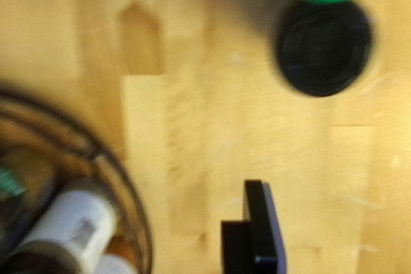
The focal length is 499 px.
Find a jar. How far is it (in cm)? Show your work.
Location: (322, 48)
Endpoints: (272, 47), (371, 49)
Size in the image = √((371 − 272)² + (49 − 47)²) = 99 px
True size ≈ 4.2 cm
Depth = focal length × true size ÷ size in the image = 499 × 4.2 ÷ 99 = 21.2 cm
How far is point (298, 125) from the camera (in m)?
0.34
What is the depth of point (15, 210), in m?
0.27
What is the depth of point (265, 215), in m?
0.13
